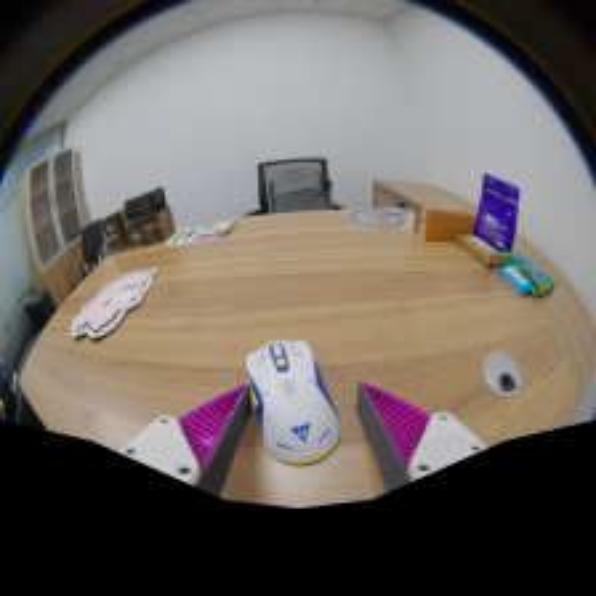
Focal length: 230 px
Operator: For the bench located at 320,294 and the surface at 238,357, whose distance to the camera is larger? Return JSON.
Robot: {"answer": "bench located at 320,294"}
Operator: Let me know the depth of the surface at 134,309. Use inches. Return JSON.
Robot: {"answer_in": 13.1}
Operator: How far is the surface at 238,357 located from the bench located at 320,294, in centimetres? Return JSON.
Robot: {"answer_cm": 14.6}
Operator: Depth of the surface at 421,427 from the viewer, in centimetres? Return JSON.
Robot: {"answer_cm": 8.8}
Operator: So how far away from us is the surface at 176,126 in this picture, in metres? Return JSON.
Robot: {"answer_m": 1.280}
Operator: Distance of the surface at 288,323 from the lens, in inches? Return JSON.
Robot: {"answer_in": 11.1}
